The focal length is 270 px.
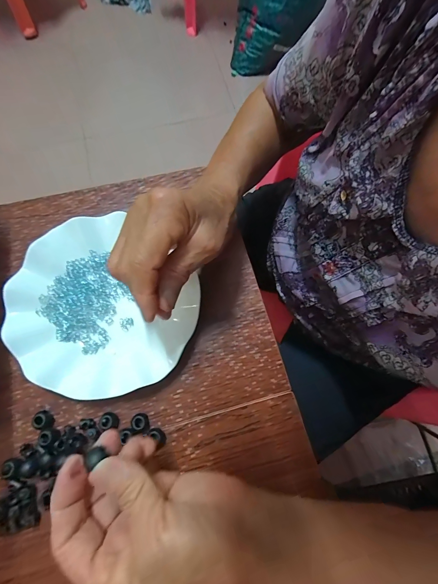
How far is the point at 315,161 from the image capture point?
27.4 cm

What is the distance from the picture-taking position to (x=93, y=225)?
298 millimetres

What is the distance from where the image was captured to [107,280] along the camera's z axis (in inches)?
11.55

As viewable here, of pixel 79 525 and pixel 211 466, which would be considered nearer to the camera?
pixel 79 525

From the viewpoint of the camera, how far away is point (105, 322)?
0.280m

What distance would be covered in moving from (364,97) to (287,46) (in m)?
1.216

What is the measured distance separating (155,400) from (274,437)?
11.9cm

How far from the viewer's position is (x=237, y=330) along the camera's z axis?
28.9 centimetres

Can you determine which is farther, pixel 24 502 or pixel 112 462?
pixel 24 502

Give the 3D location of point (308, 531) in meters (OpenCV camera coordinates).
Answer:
(0.056, 0.149, 0.170)

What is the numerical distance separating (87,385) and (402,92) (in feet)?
1.070

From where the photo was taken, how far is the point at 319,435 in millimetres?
375

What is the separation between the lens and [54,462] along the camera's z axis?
236mm

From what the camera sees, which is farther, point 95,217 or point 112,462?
point 95,217

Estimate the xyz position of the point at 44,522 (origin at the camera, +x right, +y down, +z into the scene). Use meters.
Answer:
(-0.147, 0.194, 0.231)

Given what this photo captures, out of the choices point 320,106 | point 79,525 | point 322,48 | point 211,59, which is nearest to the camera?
point 79,525

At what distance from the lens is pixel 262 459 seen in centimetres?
25.1

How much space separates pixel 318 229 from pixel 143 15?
1.696m

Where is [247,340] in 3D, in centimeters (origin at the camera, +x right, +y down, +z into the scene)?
(3.0, 5.1, 28.5)

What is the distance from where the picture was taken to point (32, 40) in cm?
123.3

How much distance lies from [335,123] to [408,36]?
71mm

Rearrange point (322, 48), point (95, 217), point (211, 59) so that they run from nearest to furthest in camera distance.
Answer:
point (322, 48)
point (95, 217)
point (211, 59)

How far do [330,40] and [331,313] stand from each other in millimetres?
248
